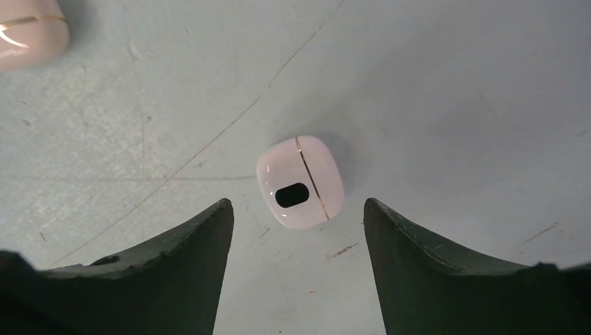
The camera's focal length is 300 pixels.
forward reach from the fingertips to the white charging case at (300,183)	1.7 cm
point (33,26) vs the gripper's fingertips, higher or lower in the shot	higher
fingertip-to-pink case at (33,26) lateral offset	left 12.1 cm
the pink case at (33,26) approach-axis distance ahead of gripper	5.6 cm
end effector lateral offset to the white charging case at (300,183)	right 0.2 cm
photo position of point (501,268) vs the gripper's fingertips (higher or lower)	lower
